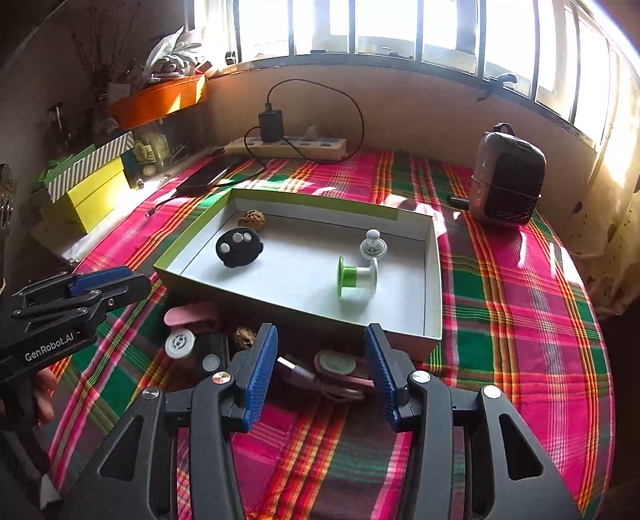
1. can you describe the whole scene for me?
a table with a bright plaid cloth sits by a curved, barred window, with an open shallow box holding a few small knob-like objects on it. more small items lie in front of the box, and a power strip and a dark device are near the window. black gripper jaws with blue tips reach in from the bottom, and another gripper-like tool is on the left.
2. Which is farther out, the point at pixel [180, 344] or the shallow white box at pixel [434, 280]?
the shallow white box
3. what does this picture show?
it shows black and blue gripper jaws in front of a shallow box of small objects on a colorful plaid tablecloth near a window.
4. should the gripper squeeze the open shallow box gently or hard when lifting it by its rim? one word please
gently
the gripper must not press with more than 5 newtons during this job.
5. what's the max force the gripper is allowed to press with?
it can press with at most 5 newtons.
